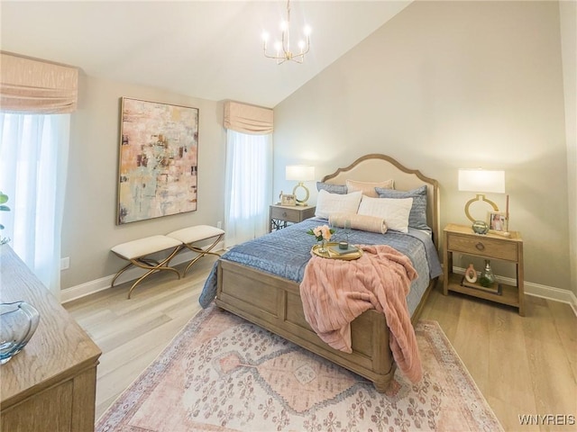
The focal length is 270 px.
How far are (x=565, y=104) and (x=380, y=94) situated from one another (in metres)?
1.79

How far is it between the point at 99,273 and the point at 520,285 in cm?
404

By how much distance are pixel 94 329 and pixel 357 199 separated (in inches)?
109

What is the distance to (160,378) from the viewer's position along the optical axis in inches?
66.5

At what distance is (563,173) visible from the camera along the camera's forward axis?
2568 mm

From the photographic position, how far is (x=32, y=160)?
7.52 ft

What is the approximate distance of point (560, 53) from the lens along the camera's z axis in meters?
2.51

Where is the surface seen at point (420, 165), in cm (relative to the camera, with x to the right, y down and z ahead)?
(161, -62, 332)

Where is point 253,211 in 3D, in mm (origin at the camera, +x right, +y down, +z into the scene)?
(-578, -83, 4539)

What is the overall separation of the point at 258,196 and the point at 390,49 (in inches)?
110

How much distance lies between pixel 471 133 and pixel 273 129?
9.45 ft

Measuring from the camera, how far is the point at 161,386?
163 centimetres

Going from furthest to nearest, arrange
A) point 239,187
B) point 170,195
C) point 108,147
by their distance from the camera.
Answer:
point 239,187 → point 170,195 → point 108,147

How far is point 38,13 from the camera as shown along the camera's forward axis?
1.97 meters

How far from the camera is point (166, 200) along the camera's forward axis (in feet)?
11.0

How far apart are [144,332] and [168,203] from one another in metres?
1.65

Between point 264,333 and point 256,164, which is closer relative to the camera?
point 264,333

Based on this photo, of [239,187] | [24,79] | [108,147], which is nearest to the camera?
[24,79]

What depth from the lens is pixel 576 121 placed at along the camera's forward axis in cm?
227

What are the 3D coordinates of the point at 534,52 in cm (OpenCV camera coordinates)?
(237, -158, 262)

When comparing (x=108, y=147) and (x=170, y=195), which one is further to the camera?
(x=170, y=195)

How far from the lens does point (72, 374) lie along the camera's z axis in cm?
69

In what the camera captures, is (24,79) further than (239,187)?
No
